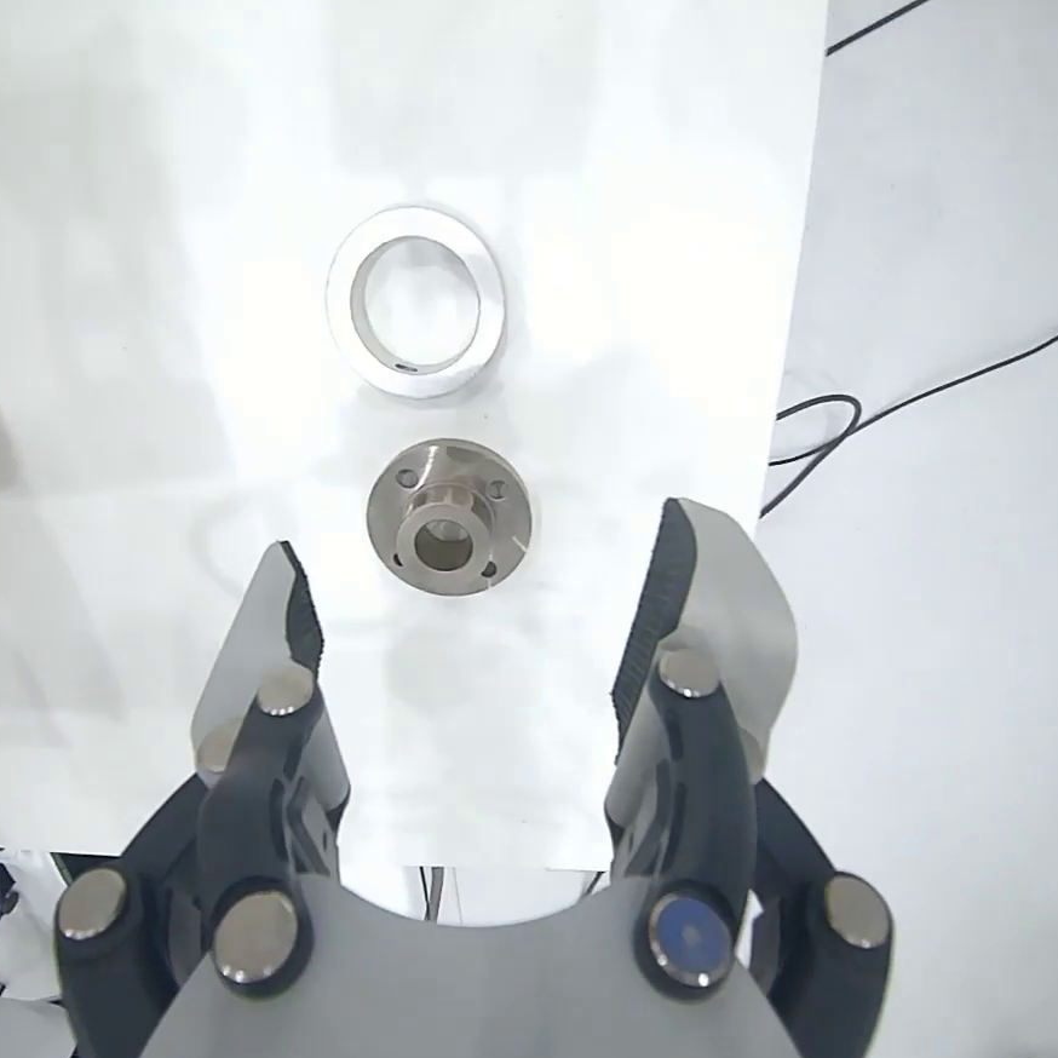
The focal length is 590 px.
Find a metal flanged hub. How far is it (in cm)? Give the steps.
Pixel: (453, 516)
Edges: (389, 463), (511, 572)
Apparent span = √((511 − 389)² + (572 − 463)²) = 164 px
True span ≈ 5.6 cm
Distance from the camera = focal length × true span / apparent span = 590 × 5.6 / 164 = 20.1 cm
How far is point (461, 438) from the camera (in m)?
0.197
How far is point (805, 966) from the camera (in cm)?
6.4
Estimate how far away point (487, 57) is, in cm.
14.9
